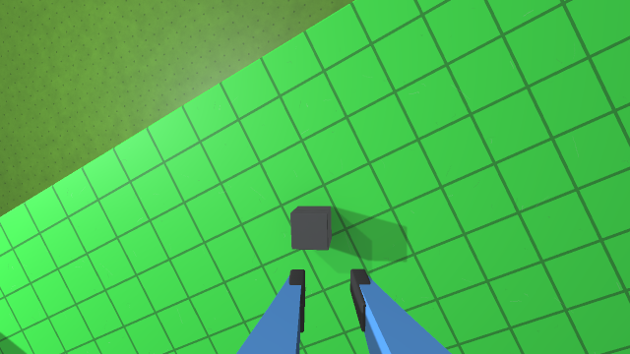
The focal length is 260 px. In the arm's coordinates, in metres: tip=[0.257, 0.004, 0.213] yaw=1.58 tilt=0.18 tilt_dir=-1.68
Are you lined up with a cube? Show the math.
Cube: pixel (311, 227)
Going straight down, the gripper lands at: (340, 223)
Offset right in the picture: about -0.024 m
Offset up in the picture: about 0.004 m
Picture right, in the arm's axes = (cos(yaw), sin(yaw)) = (cos(1.58), sin(1.58)) = (-0.009, 1.000)
Picture up, in the arm's axes = (-sin(yaw), cos(yaw)) = (-1.000, -0.009)
Move = offset right * picture right + offset up * picture up = -0.024 * (-0.009, 1.000) + 0.004 * (-1.000, -0.009) = (-0.004, -0.024) m
New position = tip + move = (0.257, 0.004) + (-0.004, -0.024) = (0.253, -0.020) m
Length of the move = sqrt((-0.004)^2 + (-0.024)^2) = 0.024 m
Lined up (within 0.02 m)? 0.024 >= 0.02, so no
